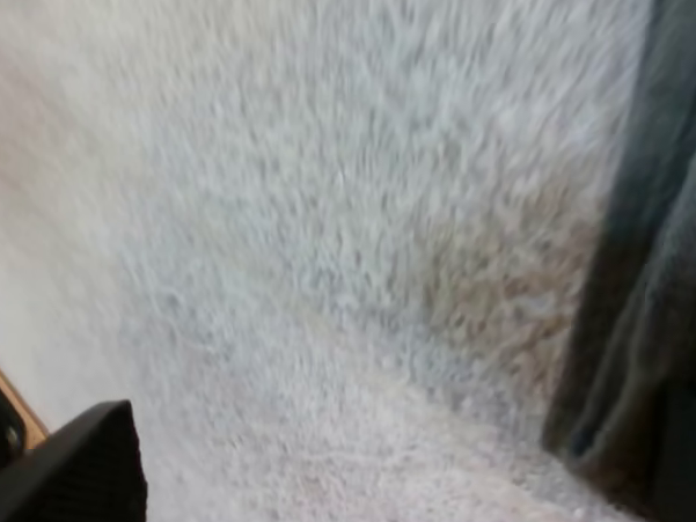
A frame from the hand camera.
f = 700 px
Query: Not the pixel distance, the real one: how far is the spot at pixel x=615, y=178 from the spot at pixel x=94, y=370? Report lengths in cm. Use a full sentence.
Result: The 3D distance between the spot at pixel x=615, y=178 and the spot at pixel x=94, y=370 comes to 23.1 cm.
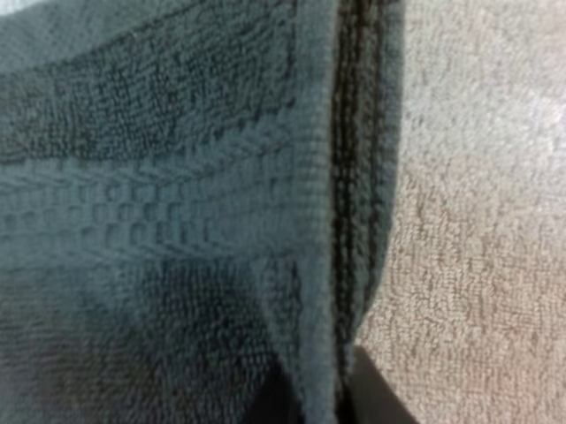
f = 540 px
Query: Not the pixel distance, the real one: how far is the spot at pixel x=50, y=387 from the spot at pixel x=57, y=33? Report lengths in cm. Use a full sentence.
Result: The 3D distance between the spot at pixel x=50, y=387 and the spot at pixel x=57, y=33 comes to 9.5 cm.
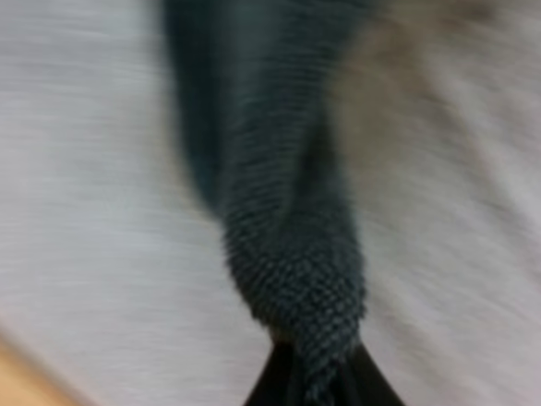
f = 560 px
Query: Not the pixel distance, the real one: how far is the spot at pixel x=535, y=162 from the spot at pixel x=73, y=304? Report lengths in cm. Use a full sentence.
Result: The 3D distance between the spot at pixel x=535, y=162 and the spot at pixel x=73, y=304 comes to 23.8 cm.
